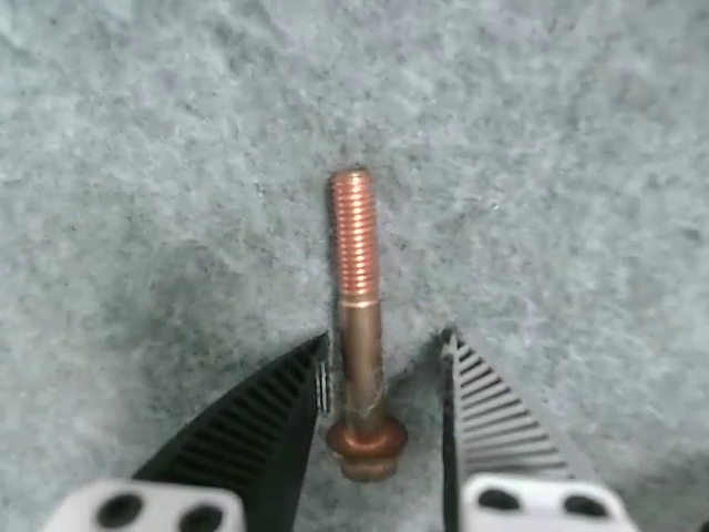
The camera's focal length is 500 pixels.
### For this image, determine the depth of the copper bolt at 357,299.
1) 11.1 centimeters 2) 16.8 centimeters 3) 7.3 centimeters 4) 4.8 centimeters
1

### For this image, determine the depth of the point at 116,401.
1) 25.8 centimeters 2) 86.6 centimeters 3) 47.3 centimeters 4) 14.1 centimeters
4

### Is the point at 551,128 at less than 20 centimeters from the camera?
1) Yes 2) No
1

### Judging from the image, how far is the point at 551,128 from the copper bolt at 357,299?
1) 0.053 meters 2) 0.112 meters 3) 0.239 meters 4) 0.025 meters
1

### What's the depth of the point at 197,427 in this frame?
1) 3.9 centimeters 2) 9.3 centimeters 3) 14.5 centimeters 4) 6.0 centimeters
2

